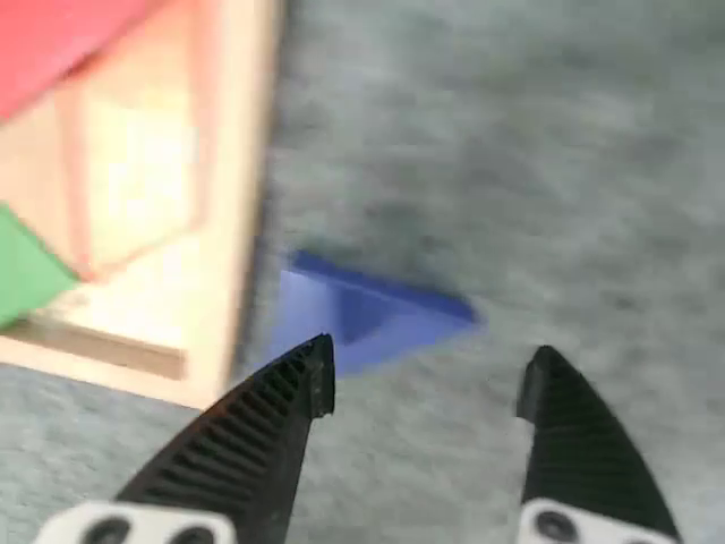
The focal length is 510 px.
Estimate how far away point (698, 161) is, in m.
0.11
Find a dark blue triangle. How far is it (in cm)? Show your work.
Position in the image: (367, 312)
Endpoints: (276, 305), (436, 343)
Size in the image = √((436 − 276)² + (343 − 305)²) = 164 px
True size ≈ 4.1 cm
Distance from the camera = focal length × true size / size in the image = 510 × 4.1 / 164 = 12.8 cm
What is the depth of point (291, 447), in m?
0.10
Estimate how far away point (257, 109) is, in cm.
10.0
